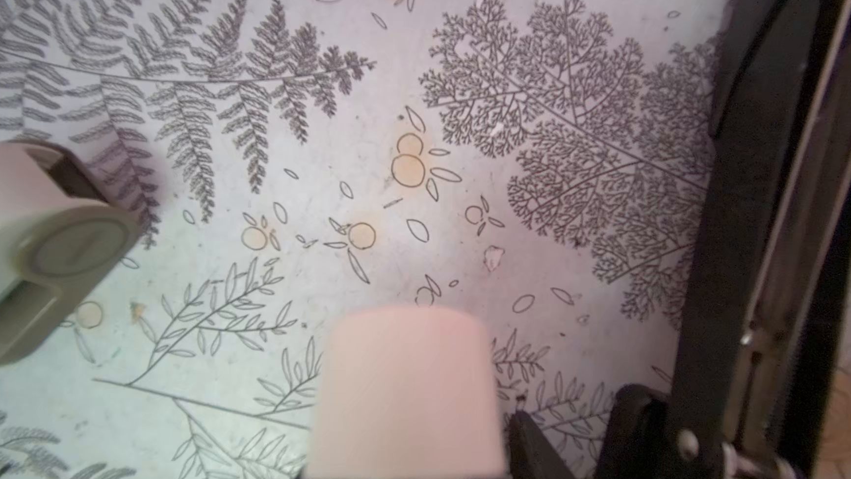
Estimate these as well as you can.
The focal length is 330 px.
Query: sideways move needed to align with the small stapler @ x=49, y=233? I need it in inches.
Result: 3.7 inches to the left.
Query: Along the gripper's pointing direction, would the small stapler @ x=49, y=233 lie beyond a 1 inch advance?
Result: No.
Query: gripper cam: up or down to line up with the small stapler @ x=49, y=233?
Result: Up.
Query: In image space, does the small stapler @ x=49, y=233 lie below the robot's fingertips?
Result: No.
